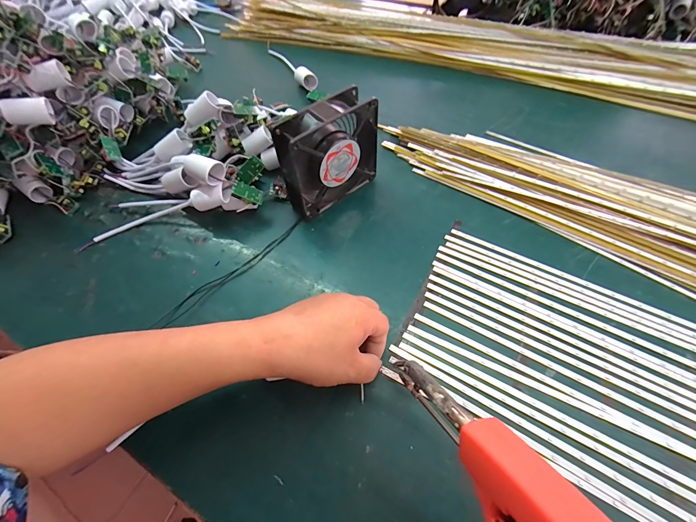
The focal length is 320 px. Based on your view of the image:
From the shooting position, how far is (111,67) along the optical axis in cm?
47.5

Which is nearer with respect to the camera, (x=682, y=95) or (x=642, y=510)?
(x=642, y=510)

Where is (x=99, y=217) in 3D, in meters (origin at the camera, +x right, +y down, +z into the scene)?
(-0.340, -0.060, 0.444)

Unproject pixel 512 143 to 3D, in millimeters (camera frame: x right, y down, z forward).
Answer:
(245, -175, 483)

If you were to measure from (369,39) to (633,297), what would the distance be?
24.35 inches

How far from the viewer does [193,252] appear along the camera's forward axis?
404 millimetres

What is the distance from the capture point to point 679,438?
275 millimetres

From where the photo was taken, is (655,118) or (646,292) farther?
(655,118)

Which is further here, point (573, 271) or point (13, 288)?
point (13, 288)

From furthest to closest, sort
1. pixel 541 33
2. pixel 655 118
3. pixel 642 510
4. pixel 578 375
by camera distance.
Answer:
pixel 541 33 → pixel 655 118 → pixel 578 375 → pixel 642 510

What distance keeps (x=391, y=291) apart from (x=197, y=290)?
22.0cm

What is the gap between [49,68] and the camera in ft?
1.36

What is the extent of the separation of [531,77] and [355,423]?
611mm

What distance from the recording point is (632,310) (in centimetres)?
33.6

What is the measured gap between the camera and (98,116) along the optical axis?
459mm

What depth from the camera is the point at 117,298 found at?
37.7cm

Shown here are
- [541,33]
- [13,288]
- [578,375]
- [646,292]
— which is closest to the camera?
[578,375]

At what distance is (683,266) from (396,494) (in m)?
0.38

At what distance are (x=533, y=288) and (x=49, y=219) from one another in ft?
2.07

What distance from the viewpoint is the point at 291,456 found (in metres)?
0.28

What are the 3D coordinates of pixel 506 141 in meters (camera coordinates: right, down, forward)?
(0.238, -0.179, 0.487)

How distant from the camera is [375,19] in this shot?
654 millimetres

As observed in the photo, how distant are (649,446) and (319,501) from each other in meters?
0.28
